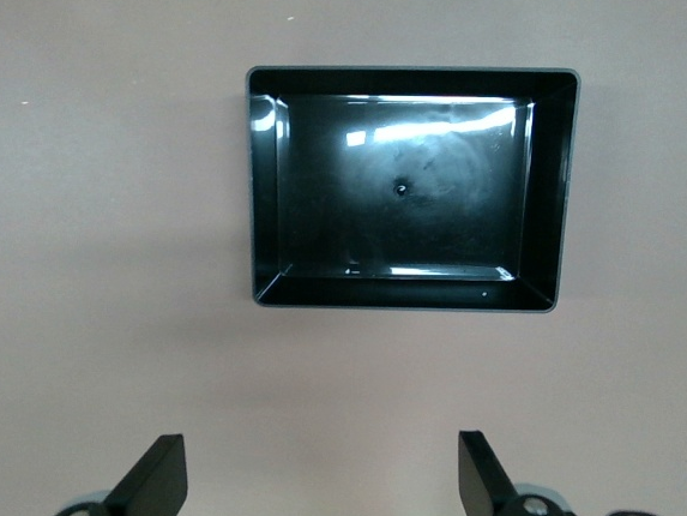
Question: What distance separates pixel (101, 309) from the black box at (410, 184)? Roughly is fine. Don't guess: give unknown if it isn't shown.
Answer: About 428 millimeters.

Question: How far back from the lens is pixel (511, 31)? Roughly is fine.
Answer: About 523 millimeters.

